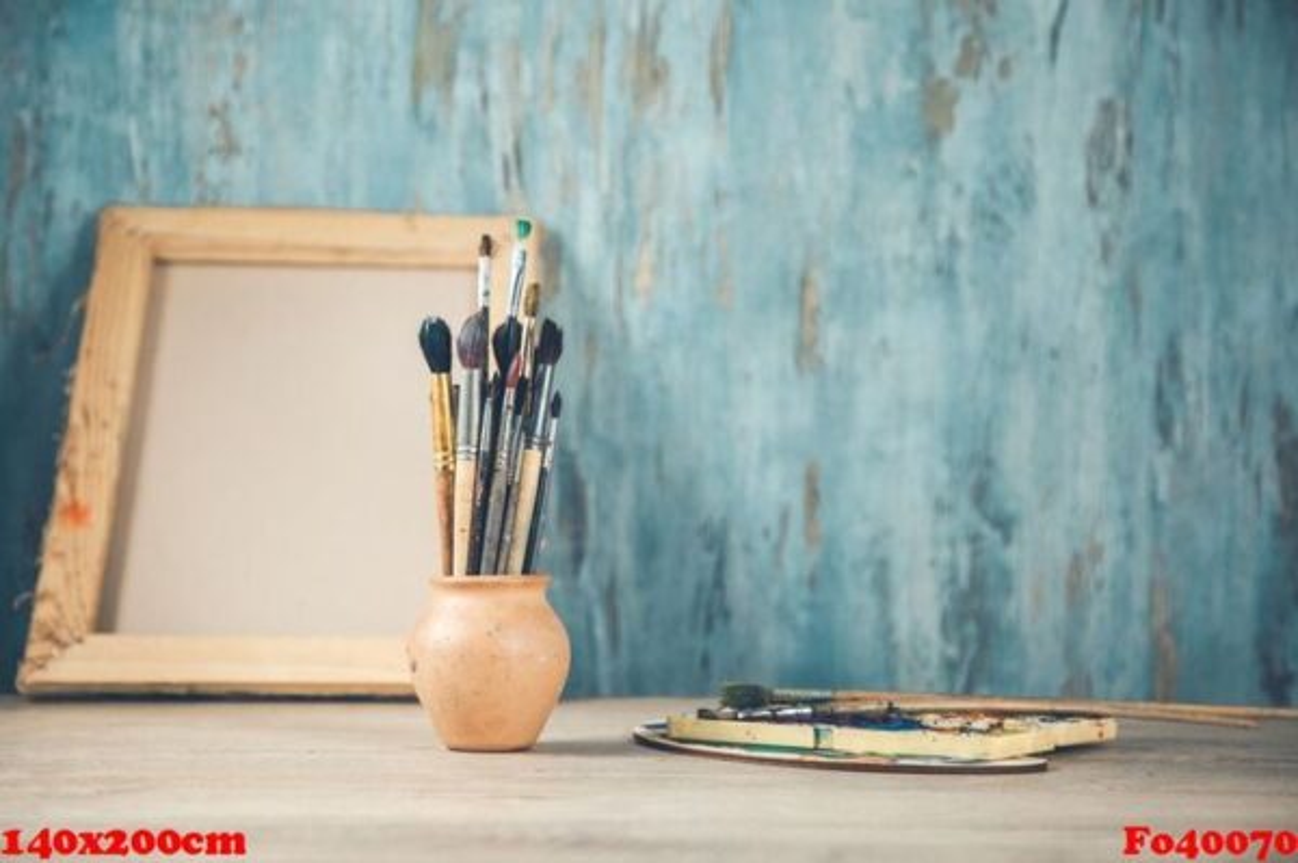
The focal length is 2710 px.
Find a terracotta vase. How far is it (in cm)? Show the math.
Position in the image: (489, 660)
Endpoints: (487, 751), (489, 576)
Span in the image = √((489 - 487)² + (751 - 576)²) = 175 px
Physical span ≈ 9.6 cm
Depth = focal length × physical span / span in the image = 2710 × 9.6 / 175 = 148.7 cm
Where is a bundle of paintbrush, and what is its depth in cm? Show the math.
Position in the image: (494, 425)
Endpoints: (485, 572), (520, 221)
Span in the image = √((520 - 485)² + (572 - 221)²) = 353 px
Physical span ≈ 19.9 cm
Depth = focal length × physical span / span in the image = 2710 × 19.9 / 353 = 152.8 cm
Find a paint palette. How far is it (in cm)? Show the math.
Position in the image: (885, 740)
Endpoints: (639, 736), (1115, 736)
Span in the image = 1115 - 639 = 476 px
Physical span ≈ 25.9 cm
Depth = focal length × physical span / span in the image = 2710 × 25.9 / 476 = 147.5 cm
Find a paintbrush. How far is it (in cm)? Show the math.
Position in the image: (1002, 706)
Endpoints: (721, 693), (1296, 714)
Span in the image = √((1296 - 721)² + (714 - 693)²) = 575 px
Physical span ≈ 34.0 cm
Depth = focal length × physical span / span in the image = 2710 × 34.0 / 575 = 160.2 cm
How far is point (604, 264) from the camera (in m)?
1.939
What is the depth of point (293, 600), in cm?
184.0
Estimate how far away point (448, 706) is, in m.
1.491
